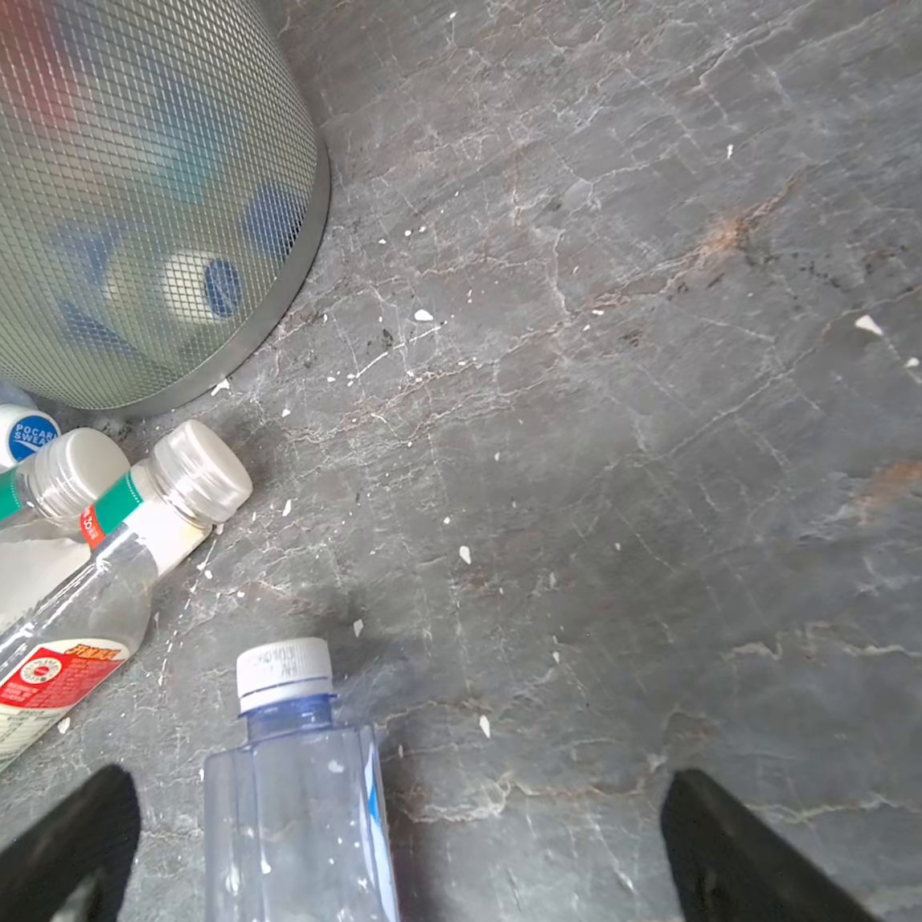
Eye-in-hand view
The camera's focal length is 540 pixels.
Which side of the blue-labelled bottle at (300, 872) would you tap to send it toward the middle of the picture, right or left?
Left
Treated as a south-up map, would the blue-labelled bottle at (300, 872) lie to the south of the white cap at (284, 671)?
No
